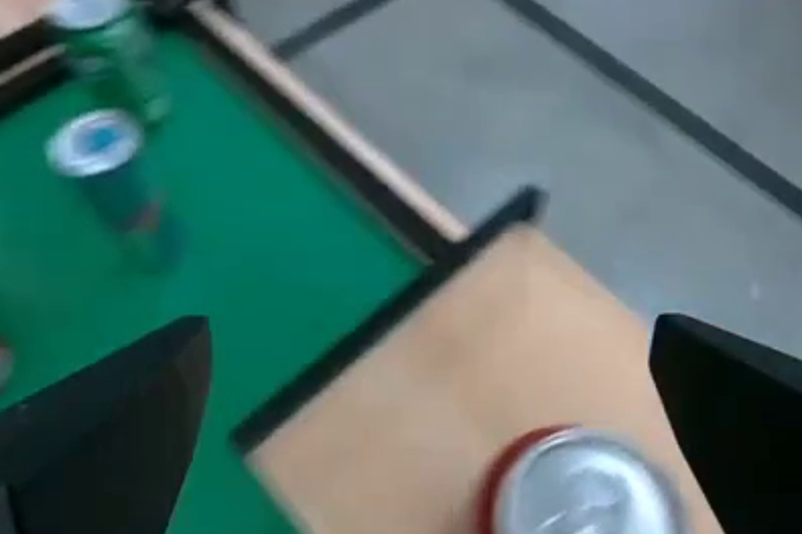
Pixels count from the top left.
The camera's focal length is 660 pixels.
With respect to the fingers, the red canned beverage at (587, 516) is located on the right.
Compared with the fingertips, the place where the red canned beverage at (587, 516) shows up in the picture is lower.
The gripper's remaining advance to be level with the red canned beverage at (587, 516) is 7.1 centimetres.
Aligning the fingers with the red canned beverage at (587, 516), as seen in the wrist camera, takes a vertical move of 10.3 centimetres down.
